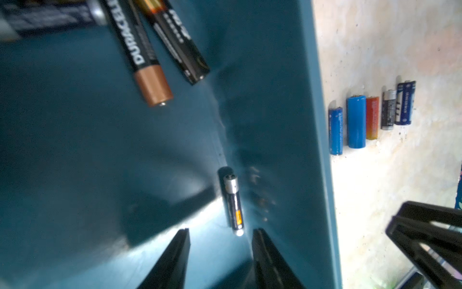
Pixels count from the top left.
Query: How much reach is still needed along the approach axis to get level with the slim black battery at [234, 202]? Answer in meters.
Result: The axial distance from the jaws to the slim black battery at [234, 202] is 0.024 m.
